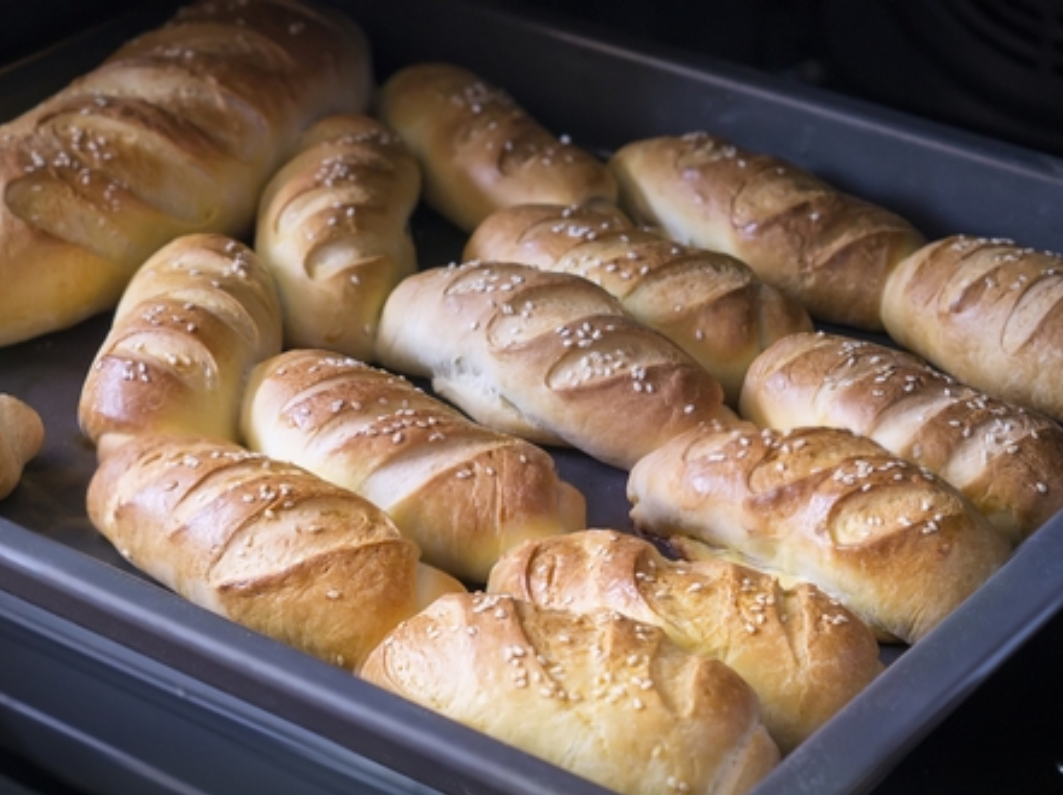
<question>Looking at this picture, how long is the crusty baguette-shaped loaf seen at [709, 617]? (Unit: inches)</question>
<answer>5.3</answer>
